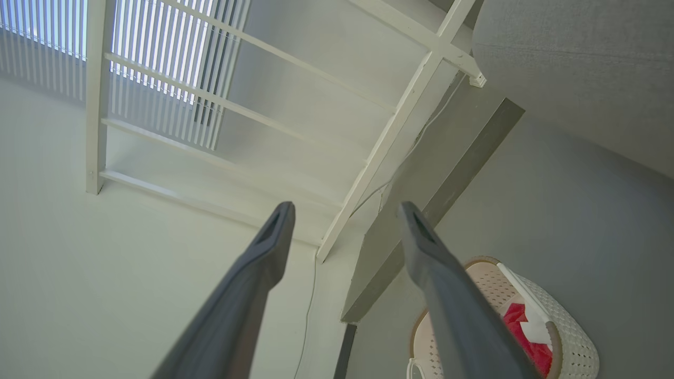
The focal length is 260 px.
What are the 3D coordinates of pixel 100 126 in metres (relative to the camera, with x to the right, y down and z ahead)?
(-0.777, -0.199, 0.806)

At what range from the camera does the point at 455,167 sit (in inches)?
29.28

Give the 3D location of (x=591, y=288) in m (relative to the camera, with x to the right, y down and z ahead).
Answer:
(0.413, 0.165, 0.399)

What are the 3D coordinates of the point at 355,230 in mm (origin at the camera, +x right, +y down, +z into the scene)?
(80, 199, 1171)

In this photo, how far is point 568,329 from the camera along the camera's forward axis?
33.5 centimetres

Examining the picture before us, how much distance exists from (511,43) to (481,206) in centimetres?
47.5

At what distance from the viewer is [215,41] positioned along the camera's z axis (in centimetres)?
76.2

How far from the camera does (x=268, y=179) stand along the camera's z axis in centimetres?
108.1

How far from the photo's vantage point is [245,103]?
1013 mm

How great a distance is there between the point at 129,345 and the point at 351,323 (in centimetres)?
80.3

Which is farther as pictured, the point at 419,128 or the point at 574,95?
the point at 419,128

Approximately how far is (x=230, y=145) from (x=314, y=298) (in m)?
0.724

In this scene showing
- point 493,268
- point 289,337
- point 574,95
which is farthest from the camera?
point 289,337

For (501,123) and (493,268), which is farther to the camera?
(501,123)

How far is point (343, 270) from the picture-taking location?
1114 millimetres

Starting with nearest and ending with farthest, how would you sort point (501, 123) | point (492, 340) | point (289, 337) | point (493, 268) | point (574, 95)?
1. point (492, 340)
2. point (574, 95)
3. point (493, 268)
4. point (501, 123)
5. point (289, 337)

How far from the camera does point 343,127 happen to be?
1.089 metres

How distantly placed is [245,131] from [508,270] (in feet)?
3.246

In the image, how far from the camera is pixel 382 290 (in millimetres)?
982

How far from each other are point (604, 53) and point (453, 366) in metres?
0.278

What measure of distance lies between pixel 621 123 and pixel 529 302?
25.2 centimetres

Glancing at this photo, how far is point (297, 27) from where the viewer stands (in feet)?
2.955

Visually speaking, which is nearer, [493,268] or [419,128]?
[493,268]
